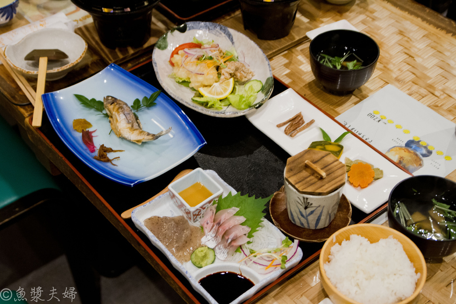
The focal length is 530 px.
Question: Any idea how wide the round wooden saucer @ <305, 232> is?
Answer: 4.0 inches

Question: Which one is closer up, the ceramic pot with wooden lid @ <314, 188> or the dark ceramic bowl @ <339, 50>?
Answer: The ceramic pot with wooden lid

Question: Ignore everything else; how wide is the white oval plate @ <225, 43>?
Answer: 8.0 inches

